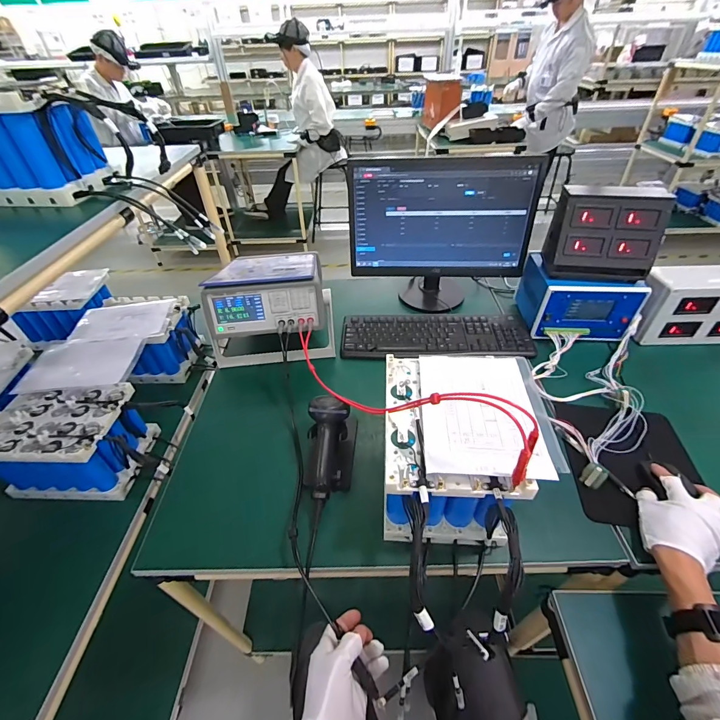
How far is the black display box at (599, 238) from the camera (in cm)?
76.6
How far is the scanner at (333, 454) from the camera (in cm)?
60.2
